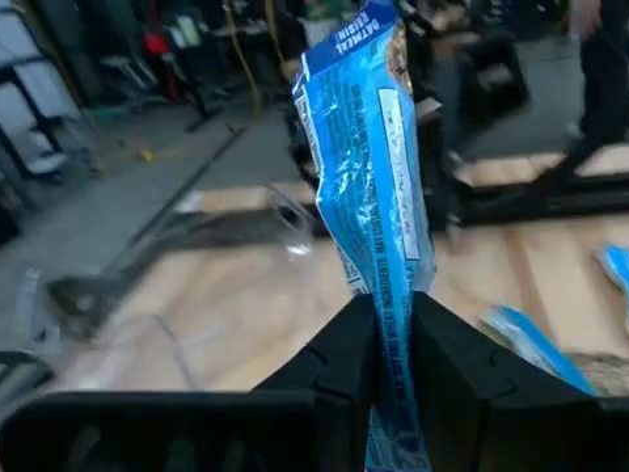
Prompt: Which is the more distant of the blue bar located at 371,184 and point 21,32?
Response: It would be point 21,32.

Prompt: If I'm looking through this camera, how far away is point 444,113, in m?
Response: Point 444,113 sits about 0.286 m away.

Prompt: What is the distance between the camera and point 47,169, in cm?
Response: That's 375.2 cm.

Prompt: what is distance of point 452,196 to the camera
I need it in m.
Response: 0.523 m or so.

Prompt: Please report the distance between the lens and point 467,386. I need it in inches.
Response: 2.4 in, roughly.

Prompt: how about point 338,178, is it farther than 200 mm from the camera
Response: No

